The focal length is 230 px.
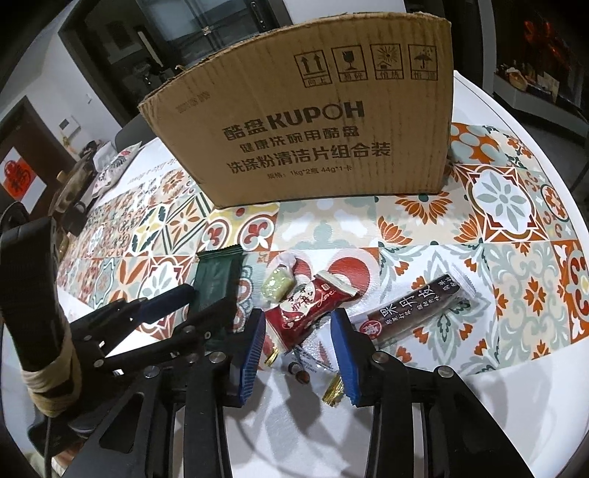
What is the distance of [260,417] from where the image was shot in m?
0.128

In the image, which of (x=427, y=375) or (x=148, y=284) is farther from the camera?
(x=148, y=284)

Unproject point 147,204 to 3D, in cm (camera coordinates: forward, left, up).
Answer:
(33.6, 26.9, 8.8)

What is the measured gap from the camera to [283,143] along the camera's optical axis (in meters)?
0.152

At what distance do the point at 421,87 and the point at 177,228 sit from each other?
289mm

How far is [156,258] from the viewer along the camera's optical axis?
247mm

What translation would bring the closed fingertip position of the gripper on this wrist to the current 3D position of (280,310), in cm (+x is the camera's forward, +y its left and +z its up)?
(1.7, 1.2, -0.1)

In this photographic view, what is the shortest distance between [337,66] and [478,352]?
0.196 meters

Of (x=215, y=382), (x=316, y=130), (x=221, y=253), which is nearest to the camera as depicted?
(x=215, y=382)

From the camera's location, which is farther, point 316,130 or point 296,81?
point 316,130

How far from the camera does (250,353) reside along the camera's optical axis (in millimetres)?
83

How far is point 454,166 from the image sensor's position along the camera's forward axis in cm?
17.9

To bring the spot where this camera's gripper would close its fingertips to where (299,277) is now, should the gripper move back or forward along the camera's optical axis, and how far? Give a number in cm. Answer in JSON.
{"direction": "forward", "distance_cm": 4.5}

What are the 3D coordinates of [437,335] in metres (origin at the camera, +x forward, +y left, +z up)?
(0.121, -0.091, -0.054)

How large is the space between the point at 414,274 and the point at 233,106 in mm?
173

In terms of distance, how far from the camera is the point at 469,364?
103 mm

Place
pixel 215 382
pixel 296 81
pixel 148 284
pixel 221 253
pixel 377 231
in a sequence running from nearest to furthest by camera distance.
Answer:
pixel 215 382 < pixel 296 81 < pixel 377 231 < pixel 221 253 < pixel 148 284

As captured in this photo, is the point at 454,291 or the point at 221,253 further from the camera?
the point at 221,253

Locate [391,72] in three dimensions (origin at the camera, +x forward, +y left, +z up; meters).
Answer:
(0.089, -0.052, 0.101)

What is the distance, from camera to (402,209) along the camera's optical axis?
17.6cm

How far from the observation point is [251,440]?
119mm

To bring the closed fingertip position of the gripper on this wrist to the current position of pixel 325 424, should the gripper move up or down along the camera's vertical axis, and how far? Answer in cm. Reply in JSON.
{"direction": "down", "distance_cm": 7.4}

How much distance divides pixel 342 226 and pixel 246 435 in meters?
0.182

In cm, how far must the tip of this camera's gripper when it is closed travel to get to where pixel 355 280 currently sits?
5.3

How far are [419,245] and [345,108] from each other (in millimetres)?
112

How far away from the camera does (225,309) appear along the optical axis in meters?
0.149

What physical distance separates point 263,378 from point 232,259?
0.332 ft
